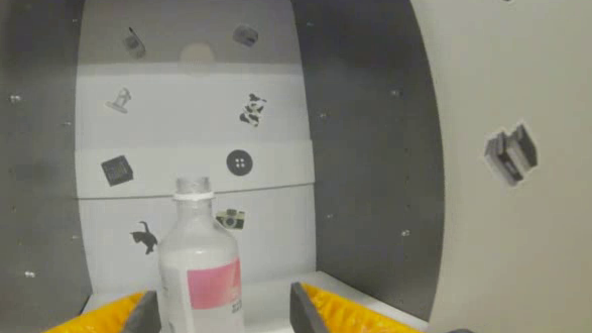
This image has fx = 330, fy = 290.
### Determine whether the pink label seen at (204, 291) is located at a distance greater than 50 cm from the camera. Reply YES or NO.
NO

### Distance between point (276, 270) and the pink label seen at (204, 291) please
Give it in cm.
32.9

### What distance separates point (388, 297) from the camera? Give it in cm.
37.5

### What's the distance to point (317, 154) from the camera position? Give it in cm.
53.1

